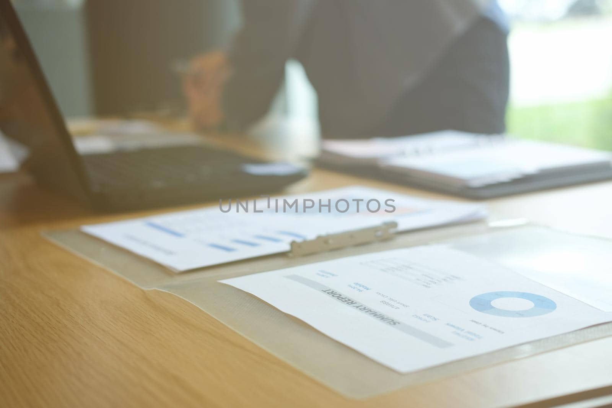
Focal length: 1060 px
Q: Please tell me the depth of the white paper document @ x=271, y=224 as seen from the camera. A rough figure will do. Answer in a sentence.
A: As far as I can tell, the white paper document @ x=271, y=224 is 1.05 m from the camera.
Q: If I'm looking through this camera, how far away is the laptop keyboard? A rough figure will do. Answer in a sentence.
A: The camera is separated from the laptop keyboard by 1.26 m.
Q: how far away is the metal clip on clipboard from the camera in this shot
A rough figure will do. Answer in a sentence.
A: The metal clip on clipboard has a depth from the camera of 0.96 m.
